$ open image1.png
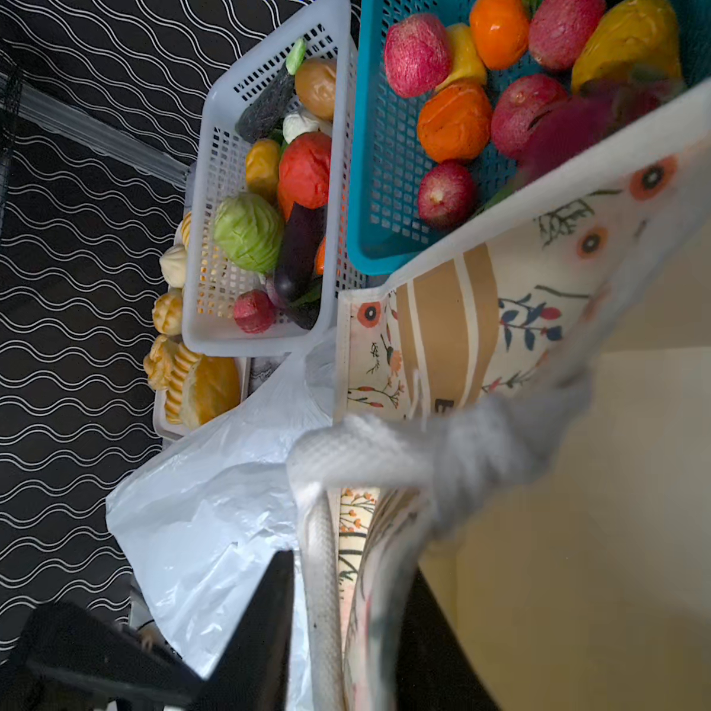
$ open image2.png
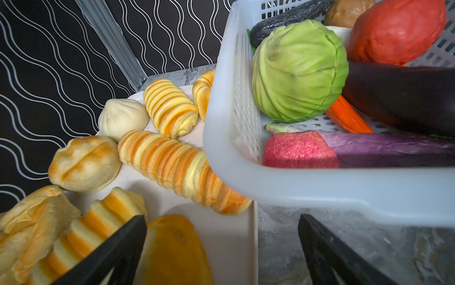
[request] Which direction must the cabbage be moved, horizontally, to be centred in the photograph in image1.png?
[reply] Right
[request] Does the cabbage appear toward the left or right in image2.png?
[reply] Right
